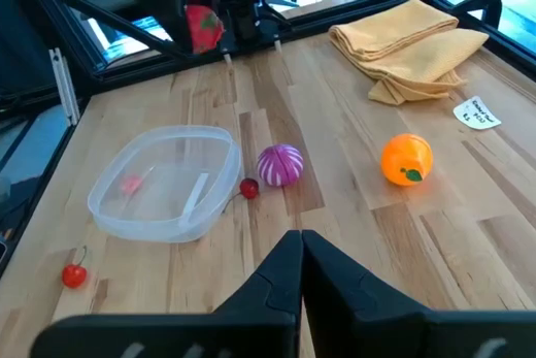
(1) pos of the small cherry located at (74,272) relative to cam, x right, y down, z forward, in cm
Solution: -21.6, 9.4, 36.6
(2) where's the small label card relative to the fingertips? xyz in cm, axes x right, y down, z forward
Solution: 25.2, -11.3, 32.4
